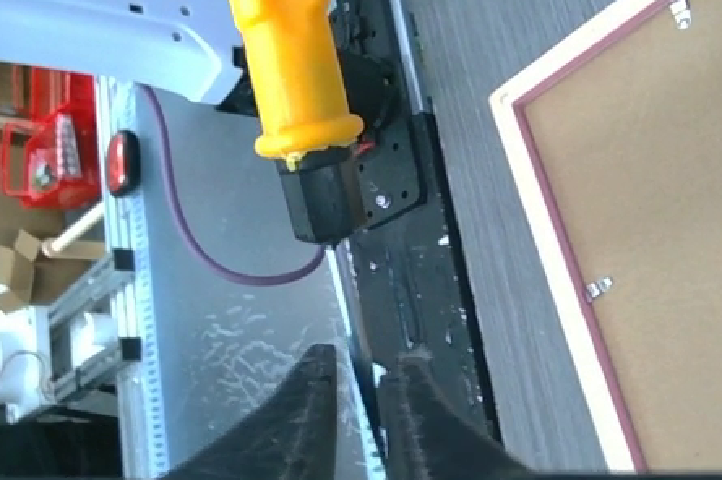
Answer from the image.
Input: sideways offset the small metal clips near (597, 284) vs gripper
Use inches.
Output: Roughly 5.3 inches to the right.
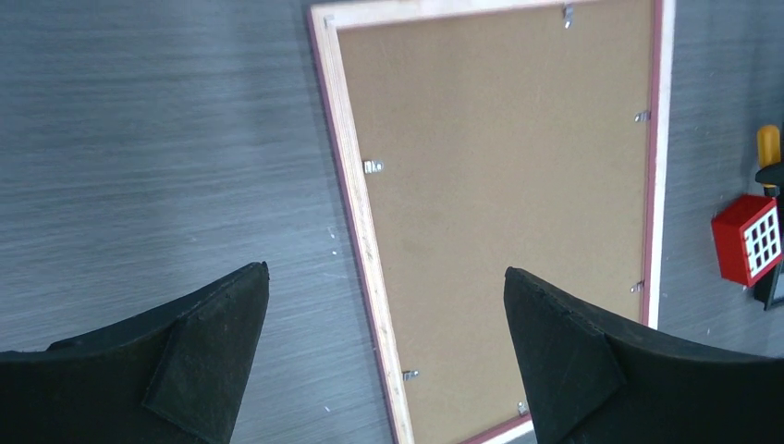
Input: sideways offset the little clips near (373, 166) vs gripper
Use inches.
Output: Roughly 0.4 inches to the left.
